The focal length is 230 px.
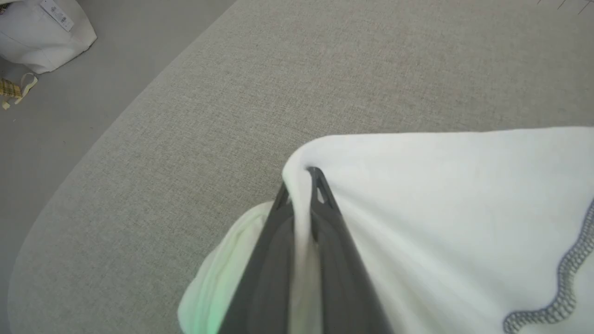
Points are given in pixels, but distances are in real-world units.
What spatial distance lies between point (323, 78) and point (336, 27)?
0.07 metres

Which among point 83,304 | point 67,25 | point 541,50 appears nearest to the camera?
point 83,304

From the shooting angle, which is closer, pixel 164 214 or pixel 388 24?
pixel 164 214

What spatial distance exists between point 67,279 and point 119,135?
116mm

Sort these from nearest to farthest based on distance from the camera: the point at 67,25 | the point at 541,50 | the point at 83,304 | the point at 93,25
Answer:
the point at 83,304
the point at 541,50
the point at 67,25
the point at 93,25

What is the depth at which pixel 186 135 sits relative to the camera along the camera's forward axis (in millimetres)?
187

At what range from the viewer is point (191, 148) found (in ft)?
0.59

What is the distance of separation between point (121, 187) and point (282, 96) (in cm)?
14.5

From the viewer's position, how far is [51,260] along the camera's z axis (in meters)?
0.16

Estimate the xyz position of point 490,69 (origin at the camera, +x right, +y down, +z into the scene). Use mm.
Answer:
(159, -72, 178)

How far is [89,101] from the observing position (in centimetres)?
80.0

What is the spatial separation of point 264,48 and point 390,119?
143 mm

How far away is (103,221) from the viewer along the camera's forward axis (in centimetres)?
16.4

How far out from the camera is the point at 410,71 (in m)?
0.19

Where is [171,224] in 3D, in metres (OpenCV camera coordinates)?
(-0.083, 0.045, 0.153)

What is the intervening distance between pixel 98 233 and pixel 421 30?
31.8 centimetres

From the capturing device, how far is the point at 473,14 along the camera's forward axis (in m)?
0.22

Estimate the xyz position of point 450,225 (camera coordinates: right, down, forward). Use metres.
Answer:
(0.083, 0.035, 0.119)

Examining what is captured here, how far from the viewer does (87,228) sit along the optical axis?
0.16 m

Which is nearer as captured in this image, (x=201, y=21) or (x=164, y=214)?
(x=164, y=214)

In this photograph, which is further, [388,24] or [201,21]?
[201,21]

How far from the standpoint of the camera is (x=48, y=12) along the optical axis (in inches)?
29.46

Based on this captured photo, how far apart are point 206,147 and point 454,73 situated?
0.21 meters
